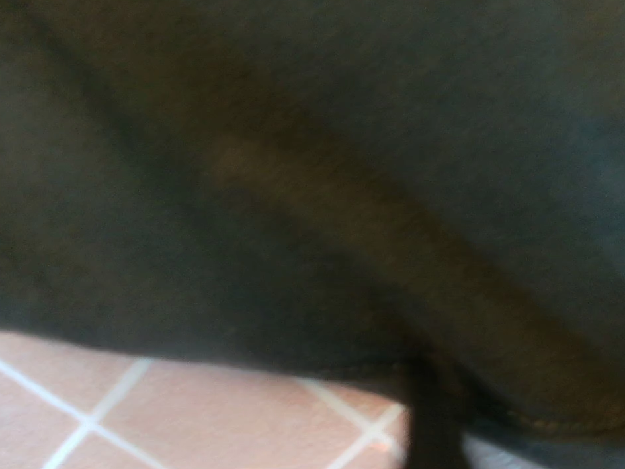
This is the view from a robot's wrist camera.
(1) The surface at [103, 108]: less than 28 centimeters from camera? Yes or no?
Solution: Yes
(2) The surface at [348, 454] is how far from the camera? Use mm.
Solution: 131
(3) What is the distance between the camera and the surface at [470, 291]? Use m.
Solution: 0.117
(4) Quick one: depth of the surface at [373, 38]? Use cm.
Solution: 10.2
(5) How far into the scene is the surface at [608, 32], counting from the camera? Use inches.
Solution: 3.8
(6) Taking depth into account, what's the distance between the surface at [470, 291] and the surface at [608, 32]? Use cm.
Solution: 5.1
